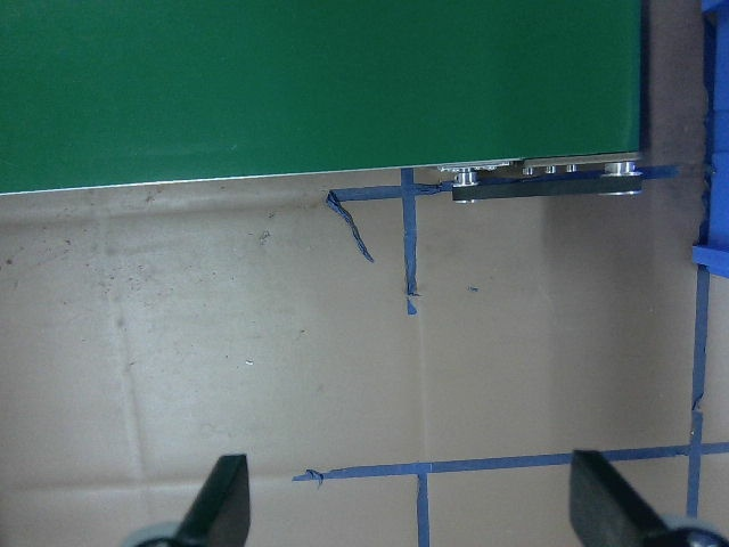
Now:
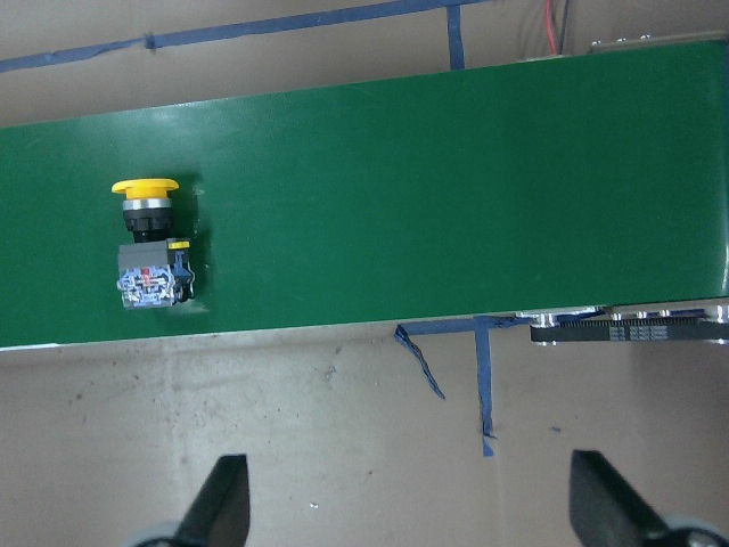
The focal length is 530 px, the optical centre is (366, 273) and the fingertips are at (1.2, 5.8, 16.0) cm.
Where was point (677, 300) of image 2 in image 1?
[582, 154]
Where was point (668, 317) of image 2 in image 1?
[573, 172]
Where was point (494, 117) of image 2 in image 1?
out of view
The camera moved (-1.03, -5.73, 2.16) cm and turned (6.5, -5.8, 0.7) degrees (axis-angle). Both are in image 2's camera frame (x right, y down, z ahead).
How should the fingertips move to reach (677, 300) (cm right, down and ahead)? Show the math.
In image 1: (582, 154)
Lens distortion: small
With the camera's turn undone = (582, 154) rotated by (-6.5, 5.8, -0.7) degrees = (641, 209)
Shift in y = 209 - 300 = -91 px
Pixels from centre = 209 - 273 = -64 px
Depth = (focal length * move down - pixels from centre * move ahead) / shift = (530 * (-5.73) - (-64) * 2.16) / (-91) = (-3036.9 - (-138.24)) / (-91) = -2898.66 / (-91) = 31.9 cm
Right of the camera = (x - centre x) * depth / focal length = (677 - 366) * 31.9 / 530 = 18.7 cm
Down from the camera = (y - centre y) * depth / focal length = (300 - 273) * 31.9 / 530 = 1.6 cm
Offset = (right, down, depth) - fingertips = (18.7, 1.6, 31.9) - (1.2, 5.8, 16.0) = (17.5, -4.2, 15.9) cm
Between the fingers? no
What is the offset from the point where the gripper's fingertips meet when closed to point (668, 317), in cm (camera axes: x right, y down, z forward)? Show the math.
In image 1: (573, 172)
Lens distortion: small
With the camera's turn undone = (573, 172) rotated by (-6.5, 5.8, -0.7) degrees = (633, 227)
Shift in y = 227 - 317 = -90 px
Pixels from centre = 227 - 273 = -46 px
Depth = (focal length * move down - pixels from centre * move ahead) / shift = (530 * (-5.73) - (-46) * 2.16) / (-90) = (-3036.9 - (-99.36)) / (-90) = -2937.54 / (-90) = 32.6 cm
Right of the camera = (x - centre x) * depth / focal length = (668 - 366) * 32.6 / 530 = 18.6 cm
Down from the camera = (y - centre y) * depth / focal length = (317 - 273) * 32.6 / 530 = 2.7 cm
Offset = (right, down, depth) - fingertips = (18.6, 2.7, 32.6) - (1.2, 5.8, 16.0) = (17.4, -3.1, 16.6) cm
Between the fingers? no
